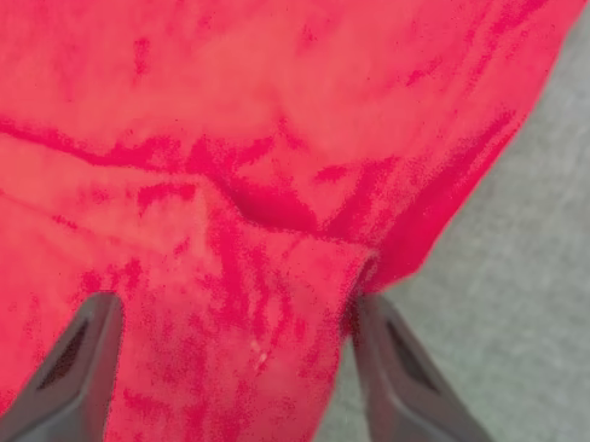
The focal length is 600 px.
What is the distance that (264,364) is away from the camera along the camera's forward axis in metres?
0.124

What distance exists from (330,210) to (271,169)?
0.051 ft

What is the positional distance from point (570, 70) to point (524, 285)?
0.046 metres

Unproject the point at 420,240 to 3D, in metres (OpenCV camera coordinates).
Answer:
(0.026, 0.004, 0.129)

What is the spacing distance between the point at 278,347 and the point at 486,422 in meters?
0.048

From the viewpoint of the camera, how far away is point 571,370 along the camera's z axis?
0.425ft

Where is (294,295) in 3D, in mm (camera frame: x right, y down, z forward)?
(0, 15, 121)

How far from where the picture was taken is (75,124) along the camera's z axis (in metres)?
0.133

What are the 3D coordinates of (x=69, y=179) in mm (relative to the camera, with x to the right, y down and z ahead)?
(-51, -10, 131)

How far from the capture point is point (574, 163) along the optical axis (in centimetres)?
13.2

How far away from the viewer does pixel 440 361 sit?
5.09 inches

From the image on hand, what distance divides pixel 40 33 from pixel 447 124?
9.3 centimetres

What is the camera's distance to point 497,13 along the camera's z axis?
132 millimetres

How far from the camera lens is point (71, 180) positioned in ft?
0.430

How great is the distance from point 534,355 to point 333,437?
4.6 cm

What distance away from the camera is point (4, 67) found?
13.5 cm

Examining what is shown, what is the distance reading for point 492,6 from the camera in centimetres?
13.2

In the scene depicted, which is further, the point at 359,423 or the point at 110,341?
the point at 359,423

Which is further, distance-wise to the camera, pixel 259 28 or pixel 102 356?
pixel 259 28

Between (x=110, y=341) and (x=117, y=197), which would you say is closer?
(x=110, y=341)

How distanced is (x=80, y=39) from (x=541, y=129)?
103 mm
